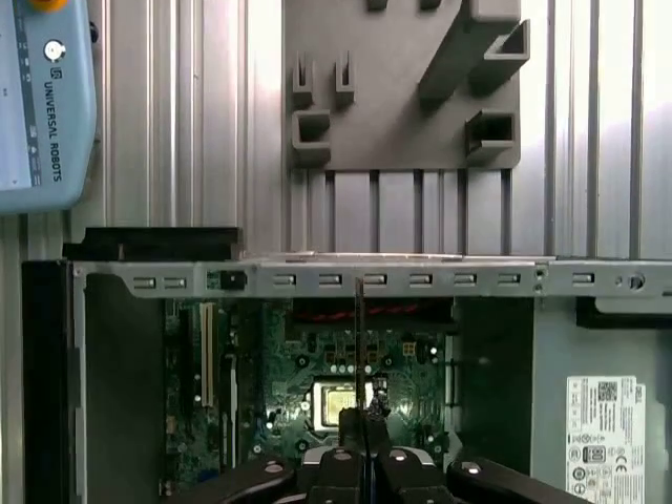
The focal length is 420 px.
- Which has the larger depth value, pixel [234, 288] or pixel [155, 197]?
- Farther: pixel [155, 197]
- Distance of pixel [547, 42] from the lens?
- I'd estimate 37.1 cm.
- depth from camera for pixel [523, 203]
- The depth is 37.4 cm.
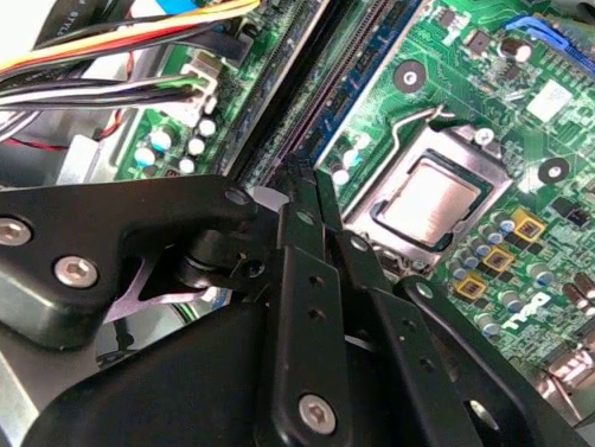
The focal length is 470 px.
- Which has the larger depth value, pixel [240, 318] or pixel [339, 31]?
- Farther: pixel [339, 31]
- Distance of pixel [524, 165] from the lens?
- I'd estimate 19.6 cm.
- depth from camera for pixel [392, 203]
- The depth is 19.7 cm.
